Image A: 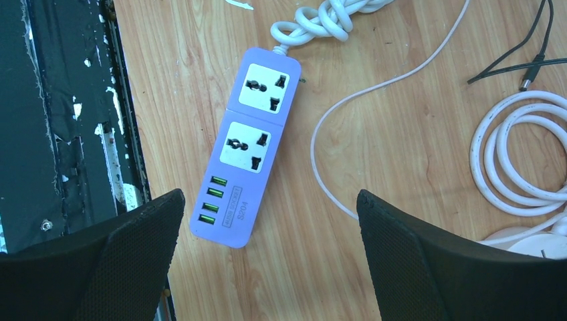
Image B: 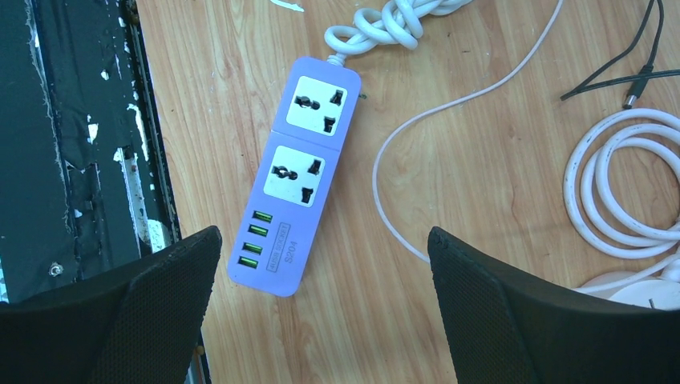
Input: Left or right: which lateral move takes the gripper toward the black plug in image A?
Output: right
